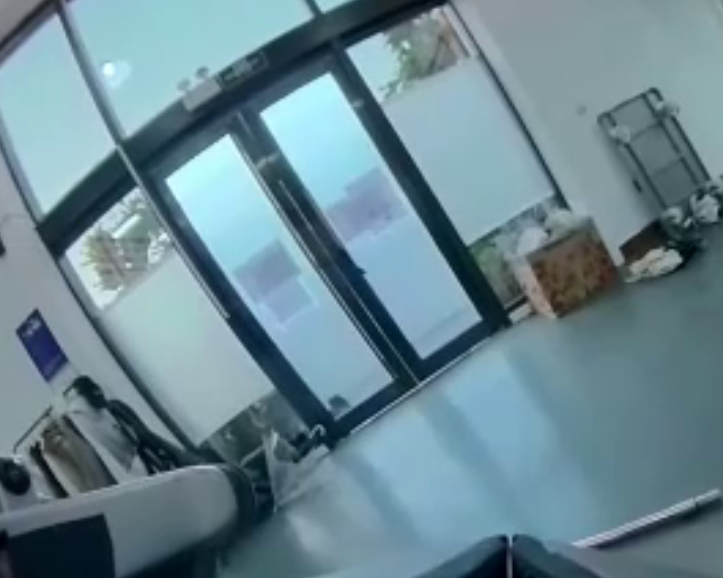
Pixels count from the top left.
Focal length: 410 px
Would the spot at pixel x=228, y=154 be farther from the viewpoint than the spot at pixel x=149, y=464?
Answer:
Yes.
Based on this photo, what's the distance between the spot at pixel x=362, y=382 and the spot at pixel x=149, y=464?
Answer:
1.54 meters.
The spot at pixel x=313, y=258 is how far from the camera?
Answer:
3.04 meters.
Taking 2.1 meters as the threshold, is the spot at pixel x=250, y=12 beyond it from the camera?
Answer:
Yes.
